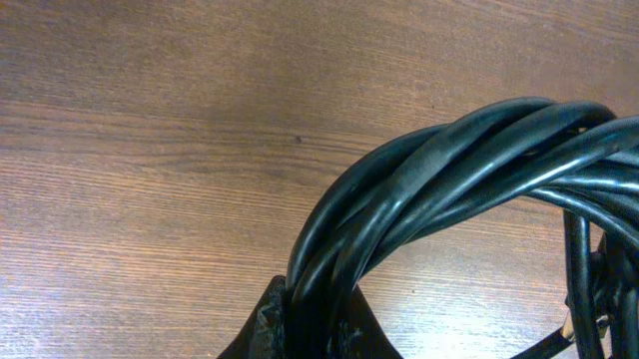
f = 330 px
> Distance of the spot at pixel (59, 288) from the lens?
Around 21.1 cm.
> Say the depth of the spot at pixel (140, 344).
Around 22.0 cm.
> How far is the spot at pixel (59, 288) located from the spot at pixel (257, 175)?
Around 14.9 cm.
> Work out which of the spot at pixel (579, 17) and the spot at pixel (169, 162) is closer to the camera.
The spot at pixel (169, 162).
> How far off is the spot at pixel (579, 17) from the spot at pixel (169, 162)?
Around 39.2 cm.
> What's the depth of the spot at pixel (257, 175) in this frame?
Around 24.1 cm.
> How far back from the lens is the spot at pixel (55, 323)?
Around 21.0 cm.
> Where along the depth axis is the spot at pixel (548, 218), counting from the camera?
Around 29.0 cm.
